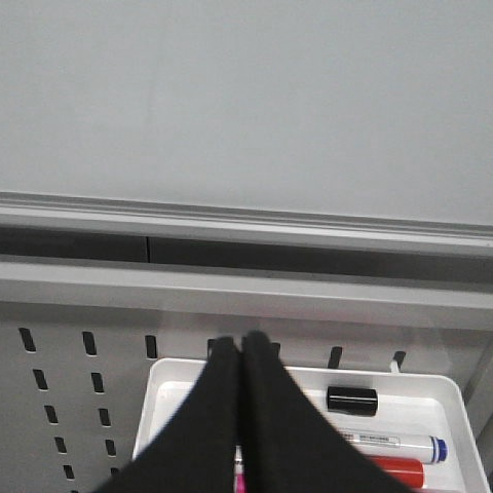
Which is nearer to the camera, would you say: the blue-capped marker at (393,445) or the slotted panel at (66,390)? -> The blue-capped marker is the nearer one.
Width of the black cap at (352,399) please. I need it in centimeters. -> The black cap at (352,399): about 1.7 cm.
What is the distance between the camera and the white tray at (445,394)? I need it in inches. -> Looks like 13.0 in.
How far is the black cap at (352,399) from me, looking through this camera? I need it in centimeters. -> 33.0 cm from the camera.
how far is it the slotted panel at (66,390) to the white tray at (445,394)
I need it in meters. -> roughly 0.267 m
